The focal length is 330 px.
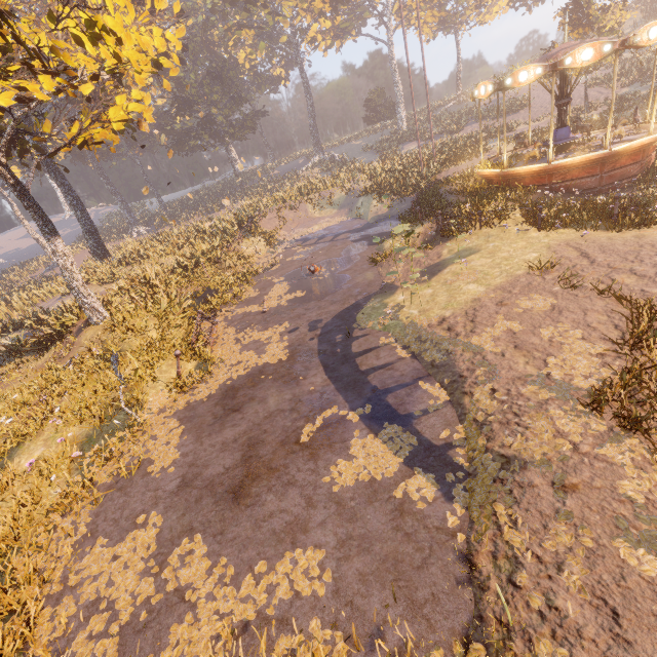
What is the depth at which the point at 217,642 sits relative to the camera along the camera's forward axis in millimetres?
4230

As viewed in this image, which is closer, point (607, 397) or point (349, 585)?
point (349, 585)

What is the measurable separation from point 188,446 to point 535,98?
4694cm

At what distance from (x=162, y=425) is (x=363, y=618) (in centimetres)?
673

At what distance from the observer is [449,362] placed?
23.8 ft

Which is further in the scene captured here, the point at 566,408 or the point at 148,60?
the point at 148,60

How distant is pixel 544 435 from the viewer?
16.1ft

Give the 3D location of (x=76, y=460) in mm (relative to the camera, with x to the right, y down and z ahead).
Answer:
(-6111, 3198, 7965)

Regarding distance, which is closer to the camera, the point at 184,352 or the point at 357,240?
the point at 184,352

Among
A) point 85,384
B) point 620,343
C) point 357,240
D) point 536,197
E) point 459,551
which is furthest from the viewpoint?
point 357,240

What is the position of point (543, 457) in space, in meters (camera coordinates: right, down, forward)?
(3.04, 1.82, 4.65)

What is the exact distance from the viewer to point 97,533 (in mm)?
6246

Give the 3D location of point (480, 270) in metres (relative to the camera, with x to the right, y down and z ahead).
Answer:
(4.73, -1.80, 10.19)

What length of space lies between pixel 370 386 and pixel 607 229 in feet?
29.7

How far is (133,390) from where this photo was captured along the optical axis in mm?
9211

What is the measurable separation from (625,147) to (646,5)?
159 feet

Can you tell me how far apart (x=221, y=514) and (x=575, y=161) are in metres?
17.8

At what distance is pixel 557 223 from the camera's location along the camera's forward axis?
11734mm

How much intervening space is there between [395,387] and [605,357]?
3.84 meters

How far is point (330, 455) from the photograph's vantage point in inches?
248

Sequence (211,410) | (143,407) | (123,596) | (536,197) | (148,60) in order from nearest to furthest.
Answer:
1. (123,596)
2. (211,410)
3. (143,407)
4. (148,60)
5. (536,197)

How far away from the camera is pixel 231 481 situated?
6410 millimetres

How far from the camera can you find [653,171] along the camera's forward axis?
14875 millimetres
